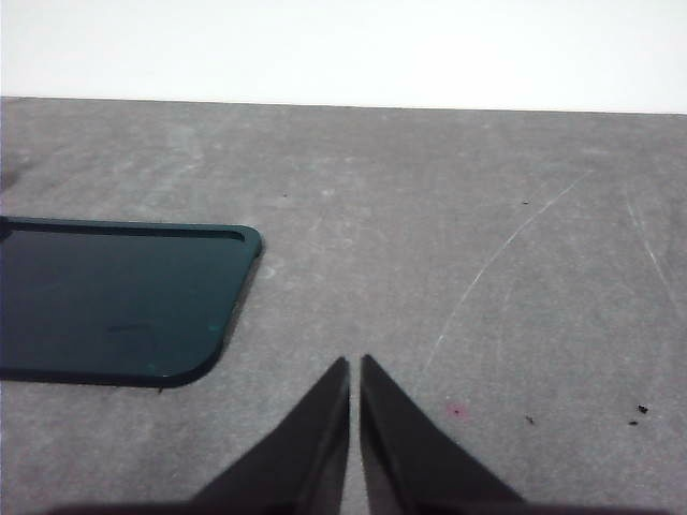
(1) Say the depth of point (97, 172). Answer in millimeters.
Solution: Measured from the camera, point (97, 172) is 494 mm away.
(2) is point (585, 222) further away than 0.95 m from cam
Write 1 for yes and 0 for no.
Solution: 0
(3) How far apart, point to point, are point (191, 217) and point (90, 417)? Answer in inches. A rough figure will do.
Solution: A straight line from point (191, 217) to point (90, 417) would be 8 in long.
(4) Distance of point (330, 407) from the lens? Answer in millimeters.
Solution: From the lens, point (330, 407) is about 94 mm away.
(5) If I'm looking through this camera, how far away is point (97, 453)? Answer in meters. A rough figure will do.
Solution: In camera coordinates, point (97, 453) has a depth of 0.23 m.
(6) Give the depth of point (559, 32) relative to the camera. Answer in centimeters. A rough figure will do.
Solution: The depth of point (559, 32) is 63 cm.
